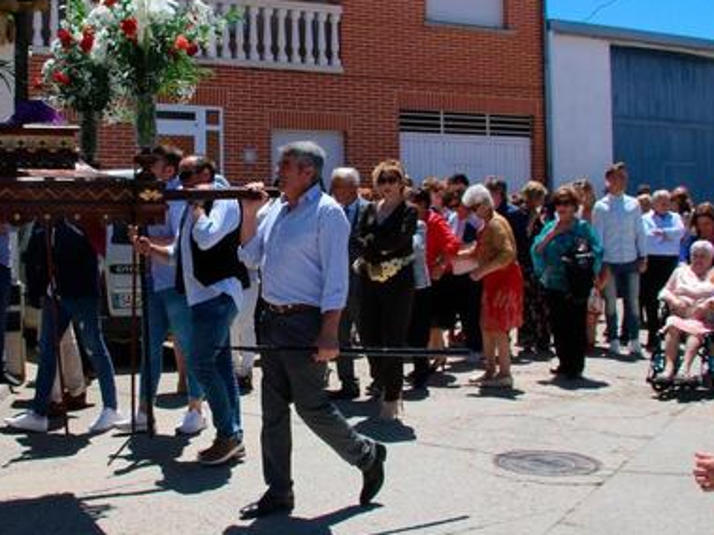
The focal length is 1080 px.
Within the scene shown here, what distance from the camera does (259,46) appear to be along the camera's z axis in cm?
1672

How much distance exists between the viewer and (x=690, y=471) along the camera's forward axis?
22.8 feet

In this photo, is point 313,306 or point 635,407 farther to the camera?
point 635,407

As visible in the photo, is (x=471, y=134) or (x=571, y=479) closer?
(x=571, y=479)

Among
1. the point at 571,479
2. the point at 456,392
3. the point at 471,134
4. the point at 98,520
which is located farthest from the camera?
the point at 471,134

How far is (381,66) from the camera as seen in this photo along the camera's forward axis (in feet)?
57.8

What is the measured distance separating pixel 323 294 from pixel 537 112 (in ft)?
47.2

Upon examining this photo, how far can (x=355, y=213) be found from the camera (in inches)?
363

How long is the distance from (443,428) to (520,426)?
59 cm

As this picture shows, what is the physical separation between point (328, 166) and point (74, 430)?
9.79m

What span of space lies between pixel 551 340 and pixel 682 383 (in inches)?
122

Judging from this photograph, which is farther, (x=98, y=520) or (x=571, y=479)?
(x=571, y=479)

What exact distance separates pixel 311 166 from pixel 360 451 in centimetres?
158

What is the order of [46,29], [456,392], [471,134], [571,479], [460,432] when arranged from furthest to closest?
[471,134]
[46,29]
[456,392]
[460,432]
[571,479]

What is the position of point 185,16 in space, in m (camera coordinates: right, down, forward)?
(-1.01, -1.48, 6.24)

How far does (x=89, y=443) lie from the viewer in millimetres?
7573

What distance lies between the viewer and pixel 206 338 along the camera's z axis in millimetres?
6892

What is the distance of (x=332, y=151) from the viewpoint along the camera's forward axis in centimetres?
1737

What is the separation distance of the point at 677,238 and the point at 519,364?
2.98 meters

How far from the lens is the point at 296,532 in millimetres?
5572

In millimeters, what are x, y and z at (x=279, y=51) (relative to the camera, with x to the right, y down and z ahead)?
(-1186, -3315, 16418)

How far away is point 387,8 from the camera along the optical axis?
17717 mm

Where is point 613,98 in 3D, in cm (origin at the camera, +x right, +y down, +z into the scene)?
(470, -313, 2038)
